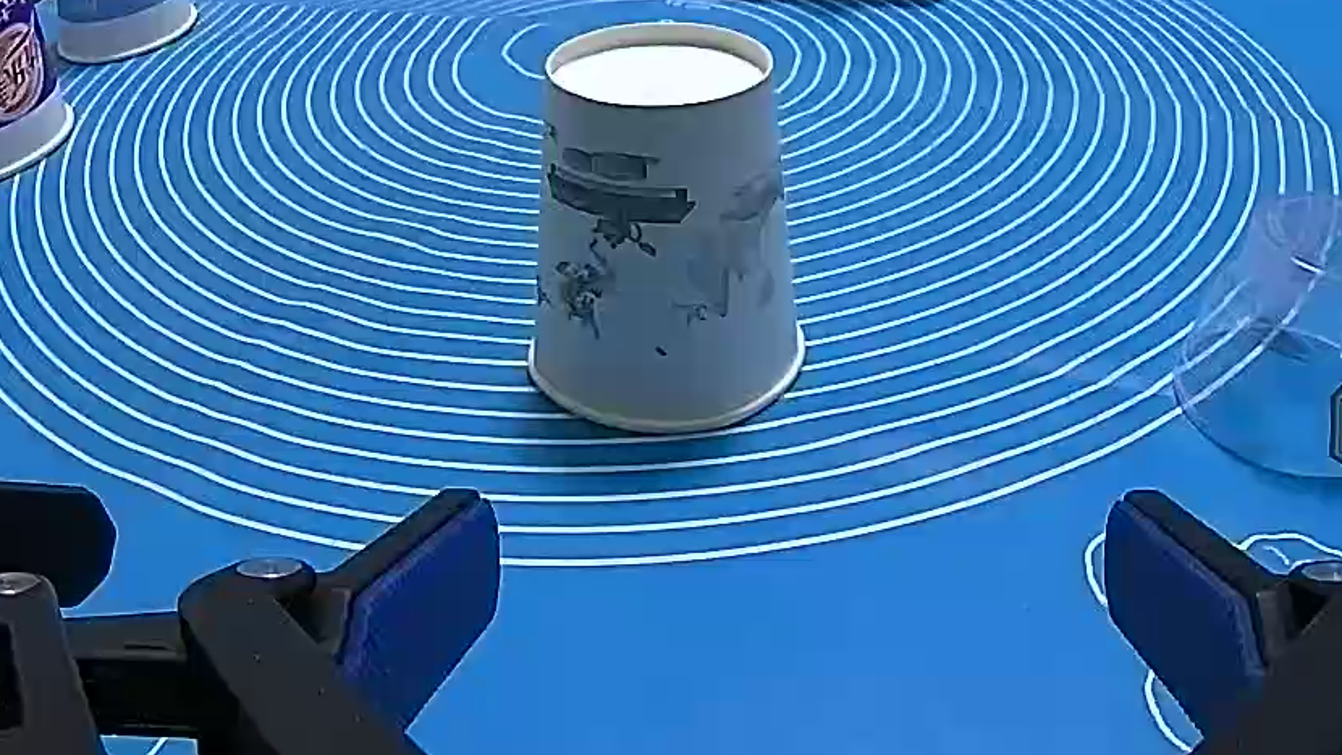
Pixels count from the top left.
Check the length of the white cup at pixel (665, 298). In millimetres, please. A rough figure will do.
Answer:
97 mm
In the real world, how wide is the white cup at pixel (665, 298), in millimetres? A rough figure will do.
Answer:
57 mm
